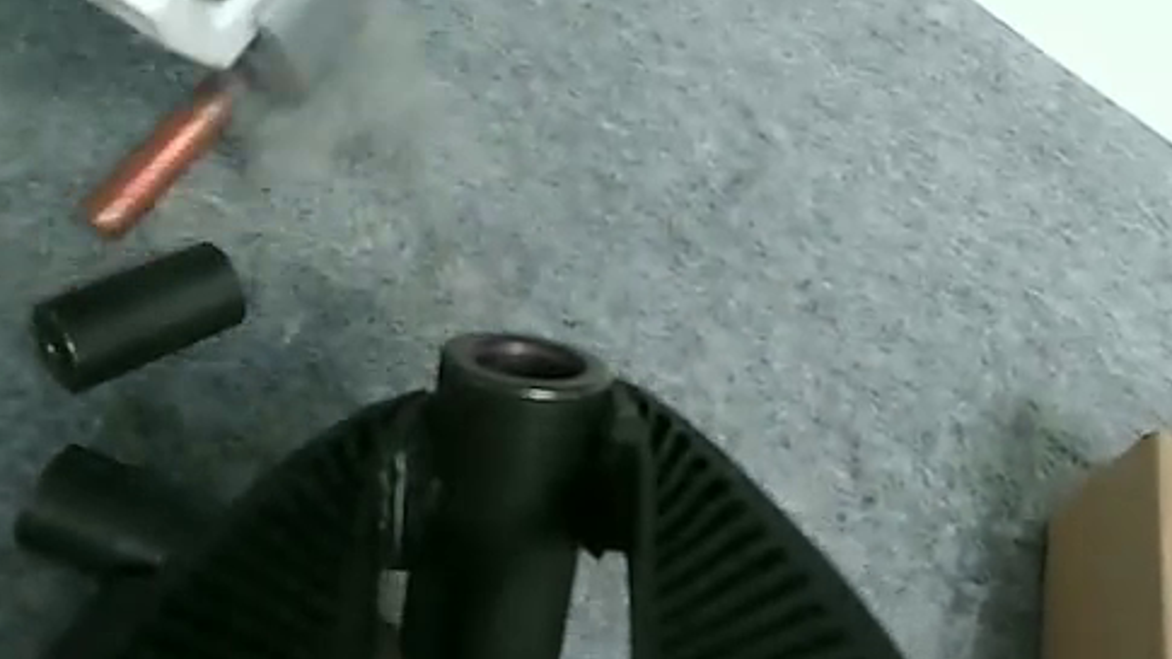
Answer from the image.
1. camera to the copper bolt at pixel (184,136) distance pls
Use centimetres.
That's 19.2 cm.
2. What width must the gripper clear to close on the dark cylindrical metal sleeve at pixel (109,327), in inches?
Maybe 0.6 in.
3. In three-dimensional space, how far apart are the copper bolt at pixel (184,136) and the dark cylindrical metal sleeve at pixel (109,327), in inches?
Estimated: 1.4 in.
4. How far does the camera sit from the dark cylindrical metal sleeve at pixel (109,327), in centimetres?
18.9 cm from the camera.
